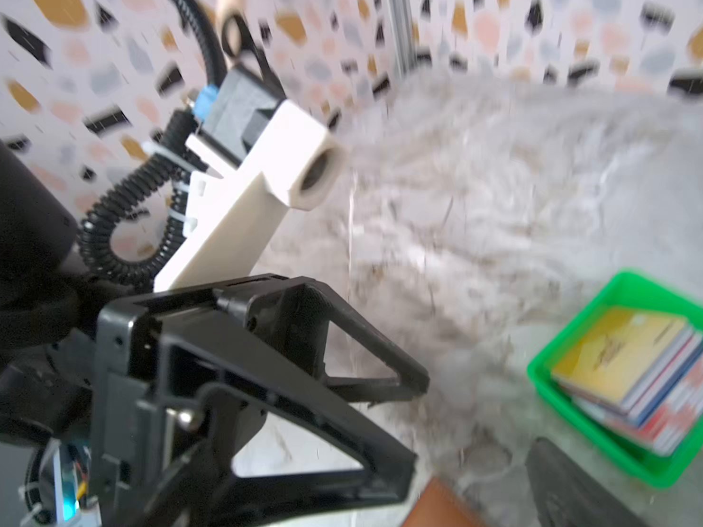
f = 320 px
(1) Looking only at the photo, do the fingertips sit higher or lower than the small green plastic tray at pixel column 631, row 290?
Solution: Lower
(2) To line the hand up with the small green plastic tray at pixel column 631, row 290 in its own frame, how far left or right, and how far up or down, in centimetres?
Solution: Right: 21.5 cm, down: 4.2 cm
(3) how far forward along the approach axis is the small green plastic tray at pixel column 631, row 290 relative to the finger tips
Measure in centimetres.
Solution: Roughly 17.4 cm
